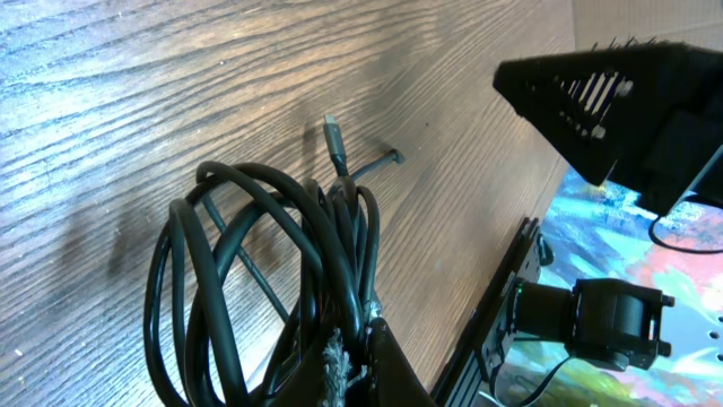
What distance separates the spot at pixel (x=433, y=362) from the camera?
Answer: Estimated at 37.5 centimetres.
Estimate how far from the lens the spot at pixel (x=257, y=230) is.
Answer: Depth: 21.1 centimetres.
Work out how much farther the spot at pixel (x=362, y=181) lies from the camera than the spot at pixel (x=629, y=164) does.
Answer: Around 10.6 centimetres, I think.
Calculate the distance from the spot at pixel (x=689, y=312) to the spot at pixel (x=257, y=230).
Answer: roughly 39.7 centimetres
